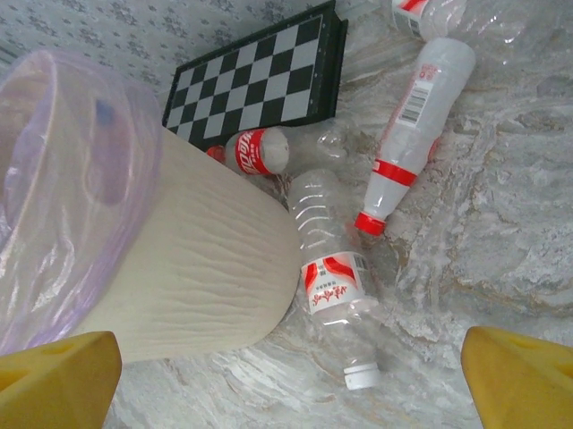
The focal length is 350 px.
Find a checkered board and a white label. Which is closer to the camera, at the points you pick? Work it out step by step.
Checkered board: at (277, 76), depth ≈ 50.0 cm
White label: at (333, 277), depth ≈ 33.1 cm
Depths: 33.1 < 50.0
Closer: white label
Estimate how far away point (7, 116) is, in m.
0.341
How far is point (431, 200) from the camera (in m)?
0.362
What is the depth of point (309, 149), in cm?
46.0
